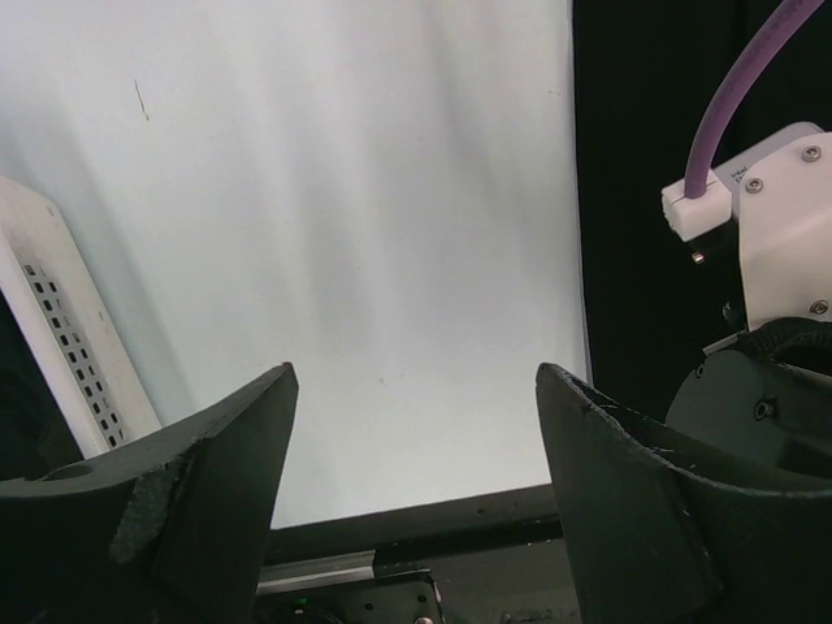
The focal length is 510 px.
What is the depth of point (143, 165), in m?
0.336
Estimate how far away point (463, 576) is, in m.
0.370
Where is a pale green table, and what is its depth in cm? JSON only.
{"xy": [364, 234], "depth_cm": 33.5}
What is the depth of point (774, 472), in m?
0.074
